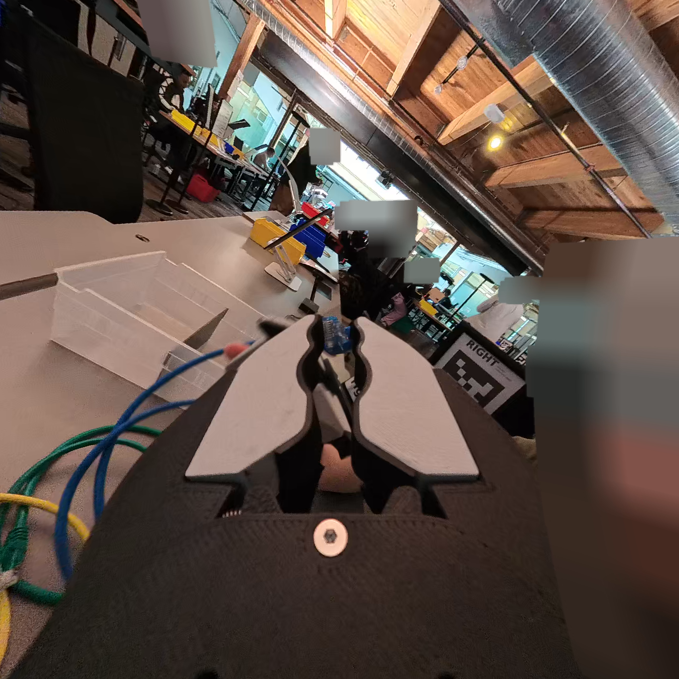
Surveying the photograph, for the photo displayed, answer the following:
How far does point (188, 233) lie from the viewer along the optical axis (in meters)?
1.027

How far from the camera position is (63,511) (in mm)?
235

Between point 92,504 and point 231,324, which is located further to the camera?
point 231,324

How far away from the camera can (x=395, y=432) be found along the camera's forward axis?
73 mm

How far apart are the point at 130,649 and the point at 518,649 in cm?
5.3

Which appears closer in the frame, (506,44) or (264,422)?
(264,422)

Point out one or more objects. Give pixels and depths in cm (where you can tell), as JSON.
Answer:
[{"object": "beige table", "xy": [36, 386], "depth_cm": 30.9}, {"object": "clear divided plastic tray", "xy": [121, 312]}]

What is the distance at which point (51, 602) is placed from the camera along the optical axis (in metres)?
0.203

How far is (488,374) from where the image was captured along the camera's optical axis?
77.1 centimetres

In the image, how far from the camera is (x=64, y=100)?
0.667 meters

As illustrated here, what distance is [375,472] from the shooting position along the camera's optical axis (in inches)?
2.78

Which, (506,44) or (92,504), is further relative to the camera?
(506,44)

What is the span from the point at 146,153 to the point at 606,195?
257.52 inches

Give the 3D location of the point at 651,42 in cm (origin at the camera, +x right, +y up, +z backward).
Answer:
(182.2, 173.1, -166.1)

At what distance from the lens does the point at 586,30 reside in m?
1.642

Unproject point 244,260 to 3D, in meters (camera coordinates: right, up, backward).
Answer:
(-0.390, 0.326, -1.170)

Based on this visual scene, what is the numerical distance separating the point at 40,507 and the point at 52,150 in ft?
2.777

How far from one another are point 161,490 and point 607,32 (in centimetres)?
284.0
